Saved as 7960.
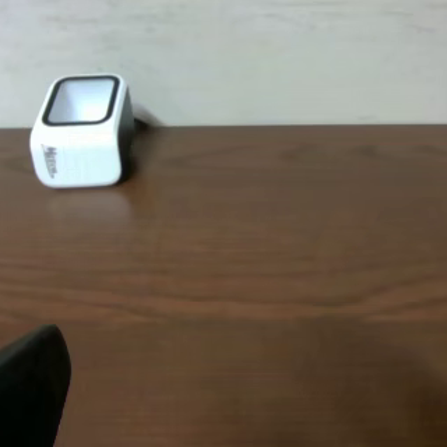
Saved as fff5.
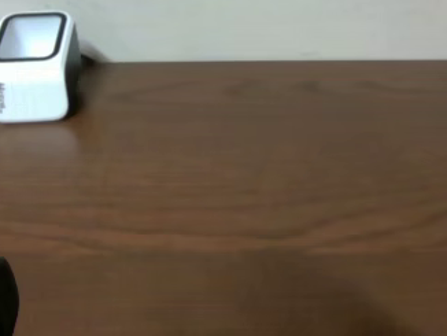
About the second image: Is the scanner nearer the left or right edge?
Left
